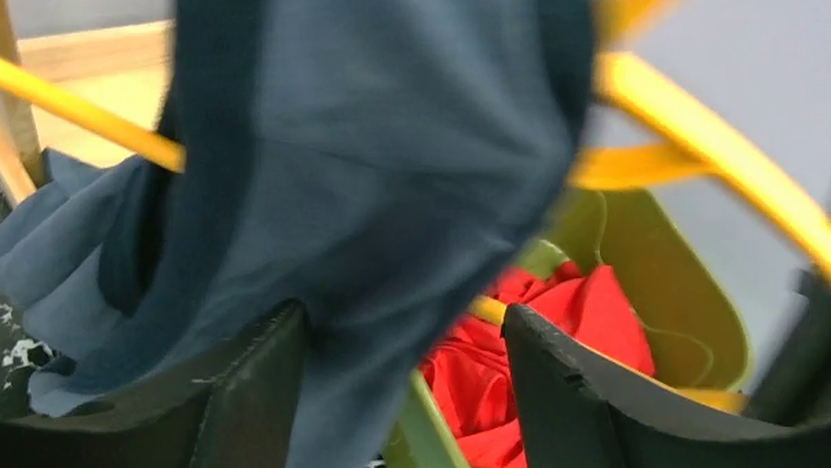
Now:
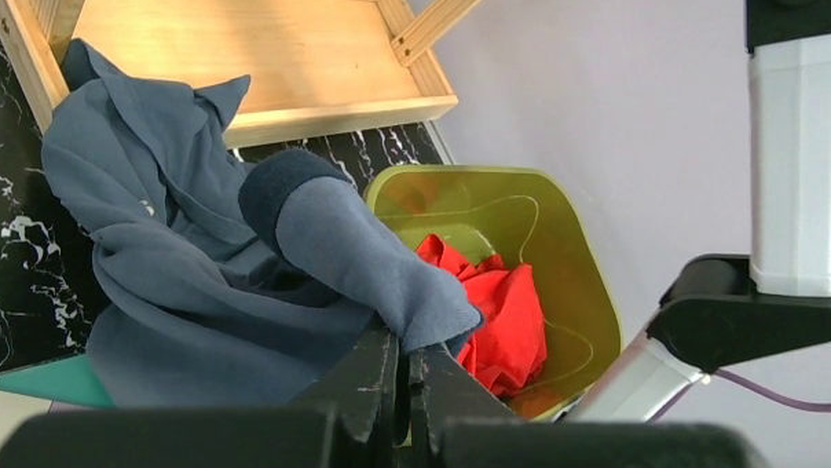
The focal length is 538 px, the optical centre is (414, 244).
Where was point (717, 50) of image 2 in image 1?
out of view
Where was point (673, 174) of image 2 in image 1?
[767, 113]
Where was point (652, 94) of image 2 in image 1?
[713, 25]
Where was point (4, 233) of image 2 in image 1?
[7, 361]
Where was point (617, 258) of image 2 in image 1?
[722, 231]
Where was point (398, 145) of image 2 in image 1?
hidden
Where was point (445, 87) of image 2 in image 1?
hidden
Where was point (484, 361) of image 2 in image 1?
hidden
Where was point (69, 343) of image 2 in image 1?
hidden
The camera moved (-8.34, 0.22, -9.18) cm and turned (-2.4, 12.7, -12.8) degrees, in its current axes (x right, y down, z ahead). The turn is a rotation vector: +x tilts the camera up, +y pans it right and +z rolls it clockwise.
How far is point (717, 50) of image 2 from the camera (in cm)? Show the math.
In image 1: out of view, so can't triangulate
Depth by eye ~ 67.1 cm
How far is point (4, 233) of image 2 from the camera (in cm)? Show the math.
In image 1: (7, 361)
Lens distortion: small
Corrected for the turn = (7, 361) rotated by (2.4, -12.7, 12.8) degrees = (-238, 233)
Shift in x = -238 - 4 = -242 px
Pixels from centre = -238 - 414 = -652 px
Depth = (focal length * move right - pixels from centre * move ahead) / shift = (538 * (-8.34) - (-652) * (-9.18)) / (-242) = (-4486.92 - 5985.36) / (-242) = -10472.28 / (-242) = 43.3 cm
